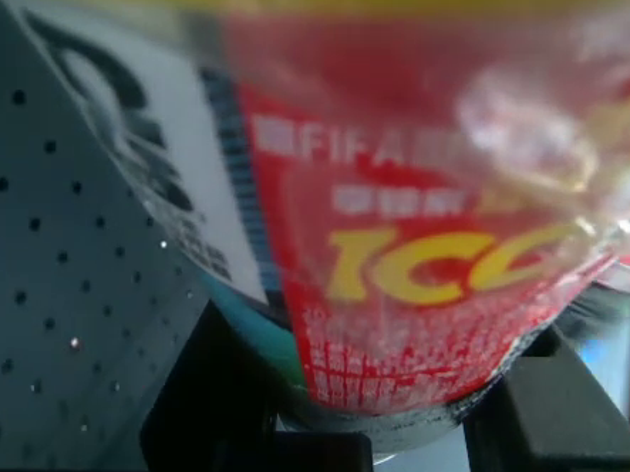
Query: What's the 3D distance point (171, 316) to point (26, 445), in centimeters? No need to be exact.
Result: about 11 cm
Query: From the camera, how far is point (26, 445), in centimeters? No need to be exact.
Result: about 24 cm
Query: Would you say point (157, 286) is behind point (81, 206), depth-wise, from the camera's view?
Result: yes
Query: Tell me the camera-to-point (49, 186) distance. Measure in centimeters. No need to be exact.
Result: about 21 cm
